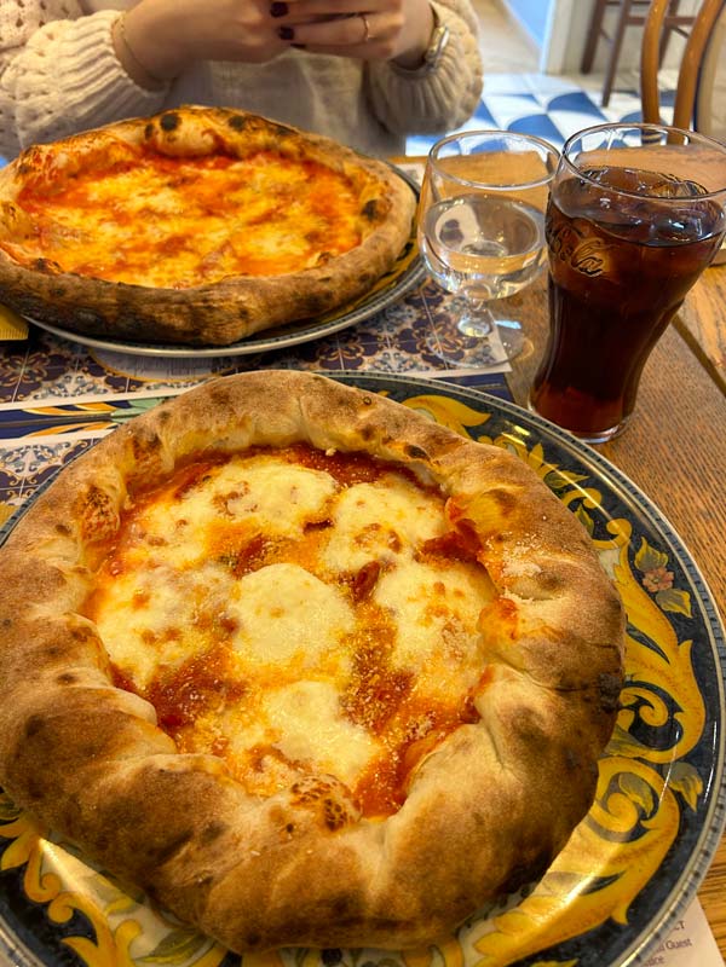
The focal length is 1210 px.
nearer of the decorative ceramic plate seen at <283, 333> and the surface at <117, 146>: the decorative ceramic plate seen at <283, 333>
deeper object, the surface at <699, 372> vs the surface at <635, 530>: the surface at <699, 372>
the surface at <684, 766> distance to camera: 635 mm
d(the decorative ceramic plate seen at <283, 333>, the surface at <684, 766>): 416 mm
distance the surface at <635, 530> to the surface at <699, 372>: 190 mm
